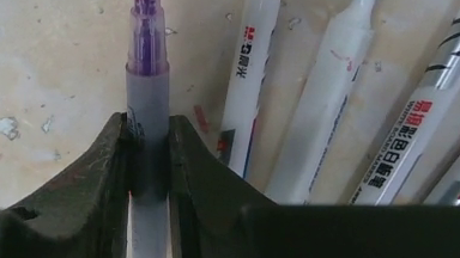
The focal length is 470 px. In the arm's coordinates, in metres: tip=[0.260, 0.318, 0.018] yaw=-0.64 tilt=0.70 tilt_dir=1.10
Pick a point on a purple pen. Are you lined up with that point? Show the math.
Purple pen: at (147, 67)
Where the gripper would land, going straight down: (153, 123)
Offset right in the picture: about 0.002 m
Offset up in the picture: about 0.024 m
Picture right, in the arm's axes = (cos(yaw), sin(yaw)) = (cos(-0.64), sin(-0.64)) = (0.802, -0.597)
Picture up, in the arm's axes = (-sin(yaw), cos(yaw)) = (0.597, 0.802)
Move = offset right * picture right + offset up * picture up = 0.002 * (0.802, -0.597) + 0.024 * (0.597, 0.802) = (0.016, 0.018) m
New position = tip + move = (0.260, 0.318) + (0.016, 0.018) = (0.276, 0.336) m
Length of the move = sqrt(0.016^2 + 0.018^2) = 0.024 m
Lined up (within 0.02 m)? 0.024 >= 0.02, so no
